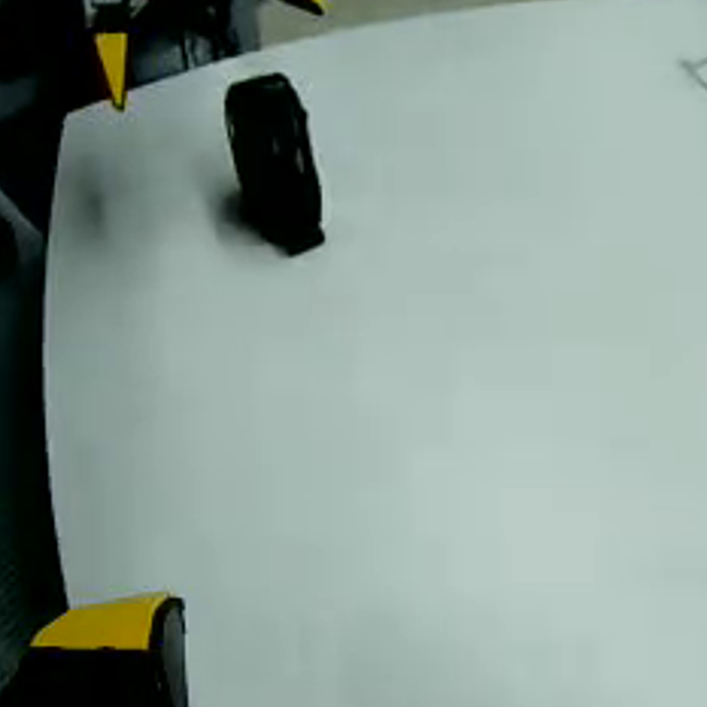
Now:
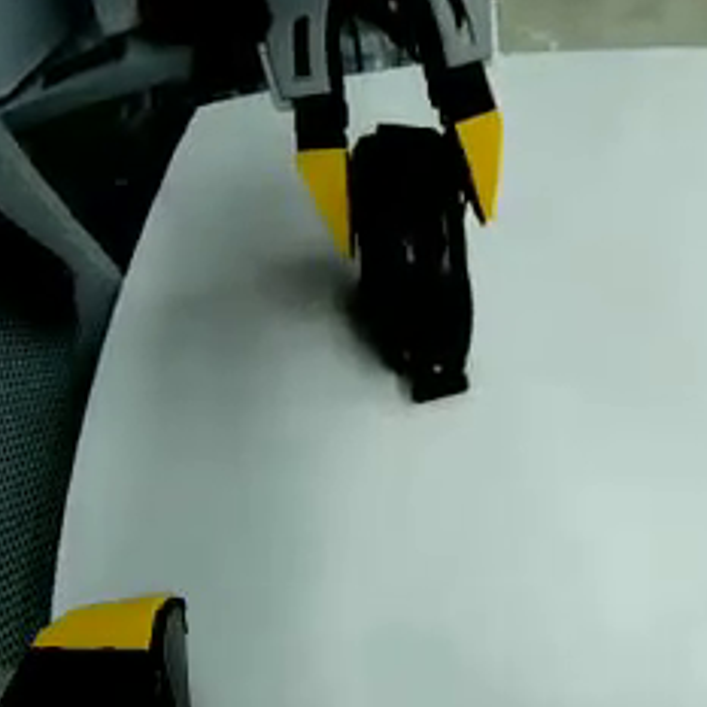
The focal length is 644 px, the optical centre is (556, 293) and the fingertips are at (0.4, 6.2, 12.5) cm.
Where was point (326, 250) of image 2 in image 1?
[202, 208]
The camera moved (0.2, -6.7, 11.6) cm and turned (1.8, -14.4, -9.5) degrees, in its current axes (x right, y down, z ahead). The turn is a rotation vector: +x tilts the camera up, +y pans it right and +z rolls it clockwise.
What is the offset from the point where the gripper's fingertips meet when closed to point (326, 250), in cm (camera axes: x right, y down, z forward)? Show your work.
Match in image 1: (202, 208)
Lens distortion: too large to triangulate
Estimated depth: about 33.4 cm
Right of the camera: about -12.5 cm
Down from the camera: about -2.4 cm
From the fingertips = (right, down, depth) - fingertips = (-12.5, -2.4, 33.4) - (0.4, 6.2, 12.5) = (-12.9, -8.6, 20.9) cm
Between the fingers? no
